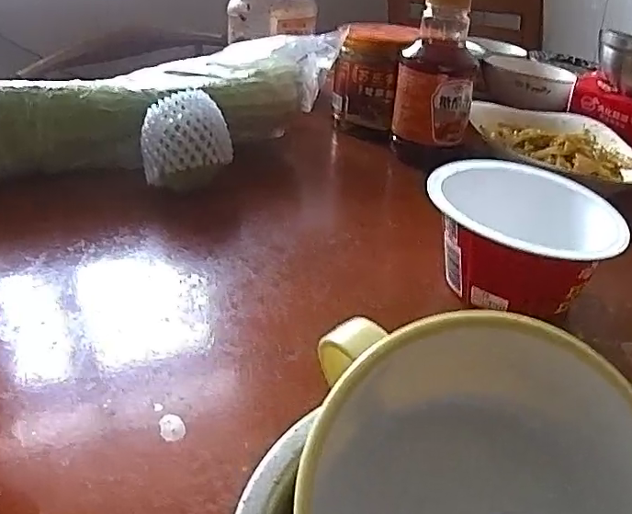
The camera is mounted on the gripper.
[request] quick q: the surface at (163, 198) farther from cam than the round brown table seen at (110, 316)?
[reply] yes
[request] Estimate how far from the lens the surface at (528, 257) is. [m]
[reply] 0.246 m
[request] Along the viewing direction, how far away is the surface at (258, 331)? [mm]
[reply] 267 mm
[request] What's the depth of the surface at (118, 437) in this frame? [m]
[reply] 0.209 m
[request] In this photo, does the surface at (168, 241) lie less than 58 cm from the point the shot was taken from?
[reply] yes
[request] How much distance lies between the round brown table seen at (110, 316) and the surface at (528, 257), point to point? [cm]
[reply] 20.6 cm
